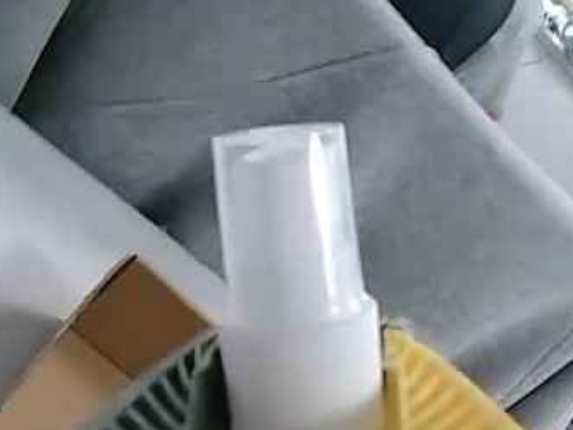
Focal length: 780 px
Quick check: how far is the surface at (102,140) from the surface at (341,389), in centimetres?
The distance is about 43.3 centimetres.
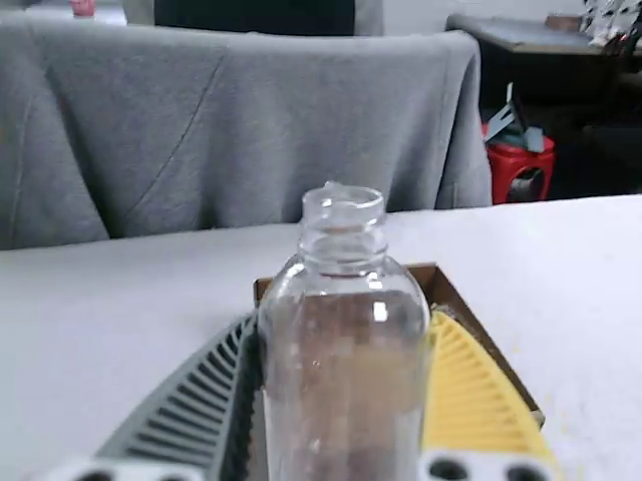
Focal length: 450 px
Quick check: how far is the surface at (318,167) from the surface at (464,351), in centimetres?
The distance is about 44.8 centimetres.
